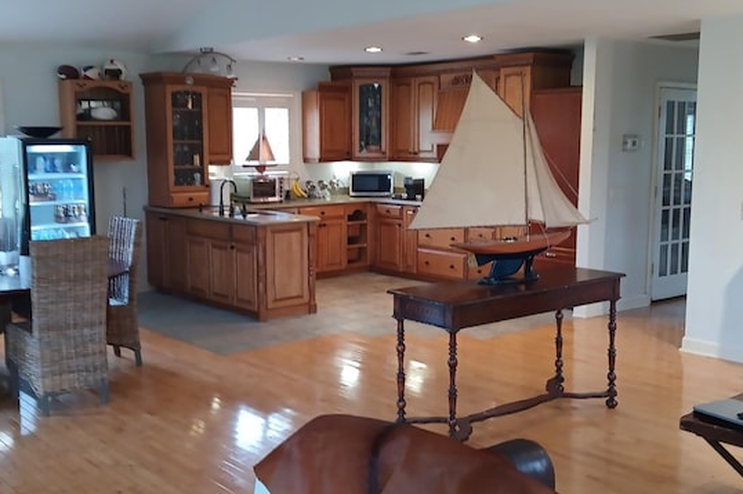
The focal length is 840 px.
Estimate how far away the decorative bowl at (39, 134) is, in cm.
736.3
